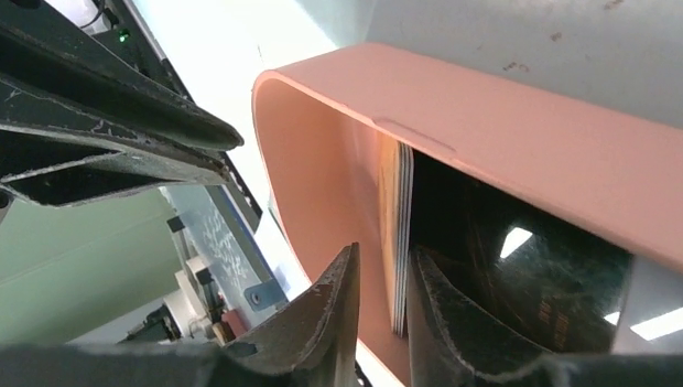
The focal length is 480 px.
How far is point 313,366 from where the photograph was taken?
6.2 cm

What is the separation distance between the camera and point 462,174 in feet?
0.467

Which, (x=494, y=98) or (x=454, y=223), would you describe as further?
(x=454, y=223)

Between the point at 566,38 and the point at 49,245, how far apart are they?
1.781 m

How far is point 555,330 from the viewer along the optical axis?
13.2 centimetres

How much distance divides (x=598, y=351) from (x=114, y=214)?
1.725m

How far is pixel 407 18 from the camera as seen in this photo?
0.148m

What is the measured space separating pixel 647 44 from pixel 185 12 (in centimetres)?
32.9

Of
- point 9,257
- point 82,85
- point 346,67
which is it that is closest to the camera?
point 346,67

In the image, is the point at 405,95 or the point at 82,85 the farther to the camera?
the point at 82,85

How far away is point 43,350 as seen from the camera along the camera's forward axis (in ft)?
0.117

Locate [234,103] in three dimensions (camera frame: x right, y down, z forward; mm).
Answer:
(-74, -63, 344)

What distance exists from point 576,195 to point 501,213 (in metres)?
0.063

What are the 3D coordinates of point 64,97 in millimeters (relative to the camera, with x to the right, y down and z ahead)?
(-95, -33, 174)

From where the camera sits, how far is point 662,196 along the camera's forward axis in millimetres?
69

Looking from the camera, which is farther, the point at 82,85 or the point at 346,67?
the point at 82,85

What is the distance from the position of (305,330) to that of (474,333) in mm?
29

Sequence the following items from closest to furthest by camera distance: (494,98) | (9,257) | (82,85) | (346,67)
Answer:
(494,98)
(346,67)
(82,85)
(9,257)

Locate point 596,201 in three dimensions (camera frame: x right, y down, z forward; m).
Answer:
(0.040, 0.001, 0.070)

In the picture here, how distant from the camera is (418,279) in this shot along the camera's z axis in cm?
11.7

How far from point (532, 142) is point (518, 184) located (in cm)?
1.7

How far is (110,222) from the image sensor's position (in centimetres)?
165.6

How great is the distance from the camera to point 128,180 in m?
0.196
